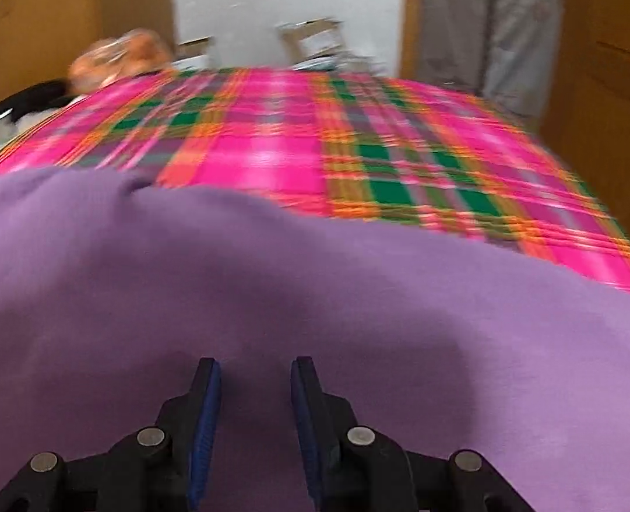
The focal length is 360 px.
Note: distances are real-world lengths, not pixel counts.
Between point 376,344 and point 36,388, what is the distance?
0.460 ft

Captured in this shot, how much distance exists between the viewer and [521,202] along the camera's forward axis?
281 mm

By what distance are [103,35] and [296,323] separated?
3.886 ft

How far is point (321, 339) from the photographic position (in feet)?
0.446

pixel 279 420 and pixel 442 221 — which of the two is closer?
pixel 279 420

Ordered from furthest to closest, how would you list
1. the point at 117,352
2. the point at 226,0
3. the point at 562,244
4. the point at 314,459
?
the point at 226,0 > the point at 562,244 > the point at 117,352 > the point at 314,459

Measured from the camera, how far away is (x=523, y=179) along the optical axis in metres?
0.323

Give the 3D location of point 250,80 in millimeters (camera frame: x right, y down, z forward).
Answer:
(-95, -286, 524)

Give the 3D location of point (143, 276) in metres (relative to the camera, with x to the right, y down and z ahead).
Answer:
(-0.075, 0.008, 0.145)

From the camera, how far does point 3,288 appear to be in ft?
0.432

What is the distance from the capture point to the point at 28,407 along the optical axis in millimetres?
98

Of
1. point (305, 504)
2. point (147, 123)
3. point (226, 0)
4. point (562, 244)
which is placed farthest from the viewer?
point (226, 0)

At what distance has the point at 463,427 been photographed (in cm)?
11.8

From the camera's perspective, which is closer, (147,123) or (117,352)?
(117,352)

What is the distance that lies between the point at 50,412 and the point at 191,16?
1634mm

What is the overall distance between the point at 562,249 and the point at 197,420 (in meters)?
0.278

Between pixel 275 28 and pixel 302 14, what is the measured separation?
0.129 metres

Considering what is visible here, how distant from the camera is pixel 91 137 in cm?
33.8

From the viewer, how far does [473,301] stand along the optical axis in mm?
160

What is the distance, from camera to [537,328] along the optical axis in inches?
6.08

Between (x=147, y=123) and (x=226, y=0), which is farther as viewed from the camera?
(x=226, y=0)

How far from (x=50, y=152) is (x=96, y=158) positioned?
0.088m

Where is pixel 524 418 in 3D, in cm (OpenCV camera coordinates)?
(9.1, 6.5, 12.0)
